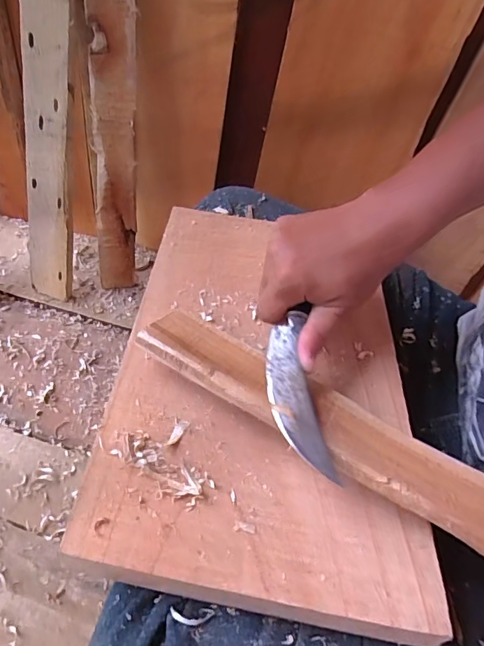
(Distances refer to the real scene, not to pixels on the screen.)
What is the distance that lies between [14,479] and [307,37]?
0.561 metres

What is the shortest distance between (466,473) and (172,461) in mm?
175

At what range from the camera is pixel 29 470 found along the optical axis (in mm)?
476

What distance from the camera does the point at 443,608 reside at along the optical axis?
267 millimetres

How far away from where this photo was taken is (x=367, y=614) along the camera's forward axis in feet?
0.843

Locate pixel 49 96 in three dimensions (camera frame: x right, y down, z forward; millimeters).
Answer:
(-211, -248, 449)

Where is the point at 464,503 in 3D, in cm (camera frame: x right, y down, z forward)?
(11.7, 9.6, 27.6)

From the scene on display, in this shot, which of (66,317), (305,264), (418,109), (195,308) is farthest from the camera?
(66,317)

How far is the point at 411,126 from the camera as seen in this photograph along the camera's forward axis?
52.0 cm

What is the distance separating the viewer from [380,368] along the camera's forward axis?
14.25 inches

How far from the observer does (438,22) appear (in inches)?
17.50

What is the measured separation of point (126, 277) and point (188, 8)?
34.6 cm

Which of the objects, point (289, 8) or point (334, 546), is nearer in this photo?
point (334, 546)

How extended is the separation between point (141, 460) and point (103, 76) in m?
0.393

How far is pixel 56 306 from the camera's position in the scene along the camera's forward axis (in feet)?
2.004

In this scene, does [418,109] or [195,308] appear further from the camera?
[418,109]

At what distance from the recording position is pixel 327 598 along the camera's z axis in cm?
25.7

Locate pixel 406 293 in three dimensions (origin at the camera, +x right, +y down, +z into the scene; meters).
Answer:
(0.158, -0.032, 0.481)

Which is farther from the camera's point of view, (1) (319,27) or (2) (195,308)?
(1) (319,27)

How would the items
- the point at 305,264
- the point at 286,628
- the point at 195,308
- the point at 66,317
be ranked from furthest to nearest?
1. the point at 66,317
2. the point at 195,308
3. the point at 305,264
4. the point at 286,628

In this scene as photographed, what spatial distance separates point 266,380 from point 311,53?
1.213ft

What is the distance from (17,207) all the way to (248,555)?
65.0 centimetres

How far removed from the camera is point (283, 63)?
0.483 meters
